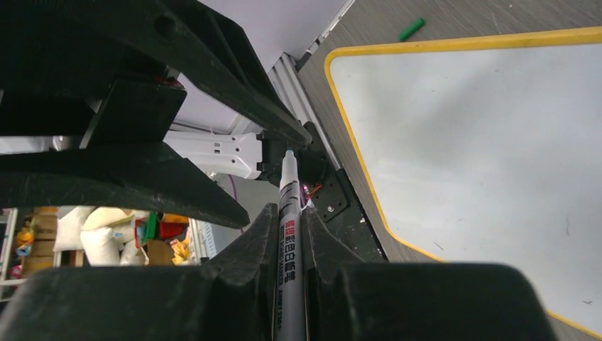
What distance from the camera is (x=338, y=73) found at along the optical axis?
276 mm

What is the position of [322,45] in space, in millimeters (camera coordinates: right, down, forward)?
(53, -266, 629)

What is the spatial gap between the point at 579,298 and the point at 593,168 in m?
0.141

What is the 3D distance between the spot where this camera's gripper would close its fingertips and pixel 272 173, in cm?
32.4

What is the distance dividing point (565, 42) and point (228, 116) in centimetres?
75.9

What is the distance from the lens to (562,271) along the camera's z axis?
9.54 inches

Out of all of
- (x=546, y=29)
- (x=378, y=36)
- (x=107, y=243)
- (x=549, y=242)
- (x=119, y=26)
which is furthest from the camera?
(x=107, y=243)

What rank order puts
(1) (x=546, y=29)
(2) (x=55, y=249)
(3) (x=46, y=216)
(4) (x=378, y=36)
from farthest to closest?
(3) (x=46, y=216)
(2) (x=55, y=249)
(4) (x=378, y=36)
(1) (x=546, y=29)

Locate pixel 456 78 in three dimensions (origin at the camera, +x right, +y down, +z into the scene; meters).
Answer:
(0.104, -0.063, 0.199)

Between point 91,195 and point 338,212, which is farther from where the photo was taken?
point 338,212

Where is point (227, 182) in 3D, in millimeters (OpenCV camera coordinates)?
(-189, 23, 836)

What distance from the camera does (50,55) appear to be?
0.111m

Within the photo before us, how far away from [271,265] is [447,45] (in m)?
0.175

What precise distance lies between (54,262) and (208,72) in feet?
12.856

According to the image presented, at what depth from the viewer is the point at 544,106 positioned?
172 millimetres

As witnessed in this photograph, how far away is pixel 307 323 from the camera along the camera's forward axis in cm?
8.7

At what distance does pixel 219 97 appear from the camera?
129 mm

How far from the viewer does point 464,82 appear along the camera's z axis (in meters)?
0.197

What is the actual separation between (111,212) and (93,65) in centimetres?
324.5

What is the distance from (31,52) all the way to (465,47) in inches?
8.26

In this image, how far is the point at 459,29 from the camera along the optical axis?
0.420m

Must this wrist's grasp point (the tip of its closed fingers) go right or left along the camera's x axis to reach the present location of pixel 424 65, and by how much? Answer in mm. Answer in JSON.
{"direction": "right", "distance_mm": 90}

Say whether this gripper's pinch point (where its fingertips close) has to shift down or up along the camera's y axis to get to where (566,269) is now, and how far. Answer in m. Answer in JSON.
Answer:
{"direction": "down", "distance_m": 0.056}

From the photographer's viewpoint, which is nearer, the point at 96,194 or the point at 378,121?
the point at 96,194

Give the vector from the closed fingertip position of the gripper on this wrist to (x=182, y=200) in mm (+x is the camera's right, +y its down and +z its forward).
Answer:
(-55, -5, 7)

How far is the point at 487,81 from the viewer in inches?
7.30

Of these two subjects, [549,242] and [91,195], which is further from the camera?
[549,242]
